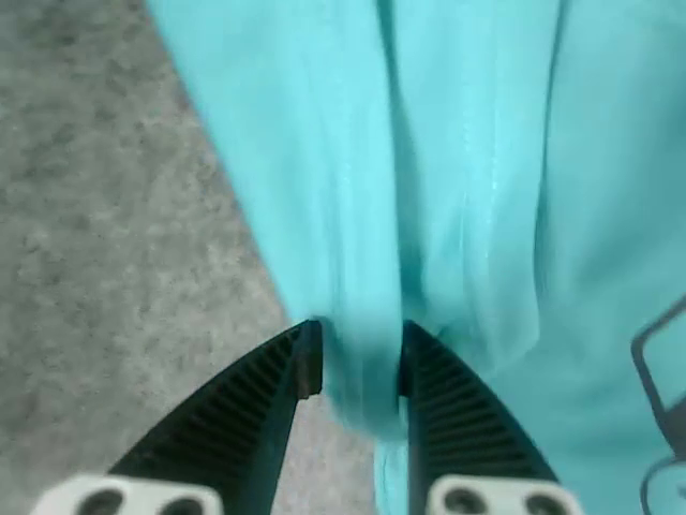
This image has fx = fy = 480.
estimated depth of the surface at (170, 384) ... 6 inches
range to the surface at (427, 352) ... 5 inches
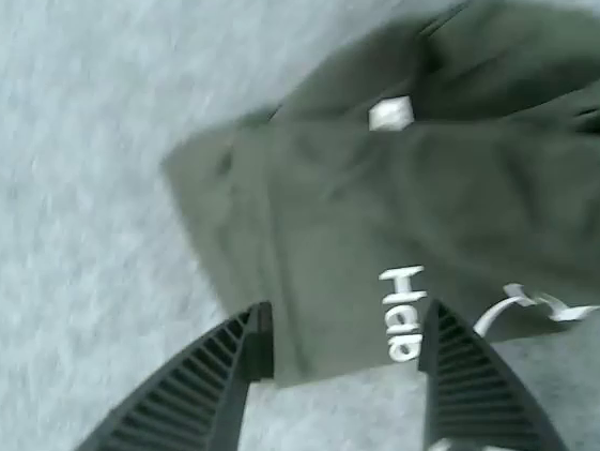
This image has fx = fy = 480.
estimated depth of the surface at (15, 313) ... 12 inches
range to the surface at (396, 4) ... 10 inches
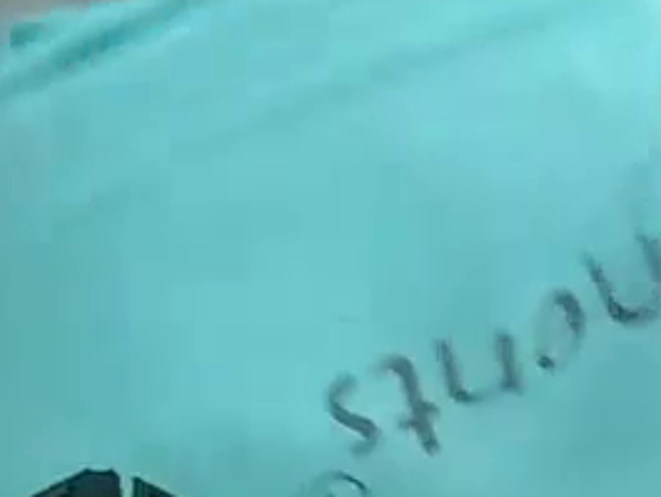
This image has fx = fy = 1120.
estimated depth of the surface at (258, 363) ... 6 inches
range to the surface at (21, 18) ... 7 inches
